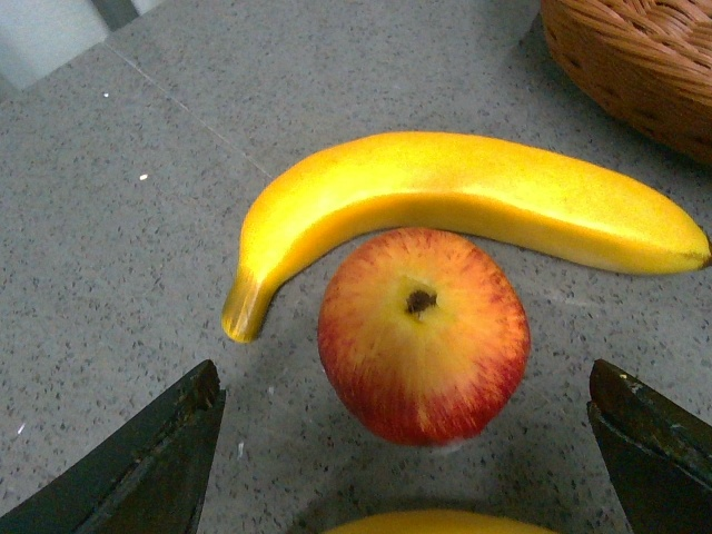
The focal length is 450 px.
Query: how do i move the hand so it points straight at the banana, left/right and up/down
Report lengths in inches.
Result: Right by 1.1 inches, up by 0.3 inches.
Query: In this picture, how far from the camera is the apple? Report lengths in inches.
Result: 4.9 inches.
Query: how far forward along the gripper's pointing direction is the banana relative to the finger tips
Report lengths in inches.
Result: 3.6 inches.
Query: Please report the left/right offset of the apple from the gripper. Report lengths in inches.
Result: Right by 0.4 inches.
